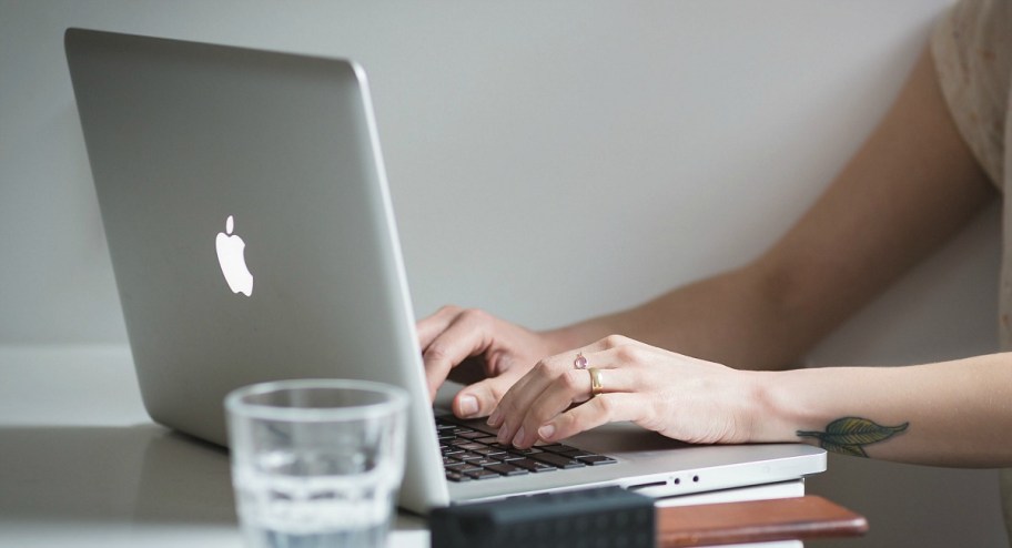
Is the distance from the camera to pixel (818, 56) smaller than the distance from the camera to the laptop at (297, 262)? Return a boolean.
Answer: False
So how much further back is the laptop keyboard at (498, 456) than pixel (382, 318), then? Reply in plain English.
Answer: Taking pixel (382, 318) as the reference, the laptop keyboard at (498, 456) is farther away by 14.5 centimetres.
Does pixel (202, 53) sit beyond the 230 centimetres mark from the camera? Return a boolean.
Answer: False
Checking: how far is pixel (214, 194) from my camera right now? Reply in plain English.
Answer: The z-distance from the camera to pixel (214, 194) is 101.1 centimetres.
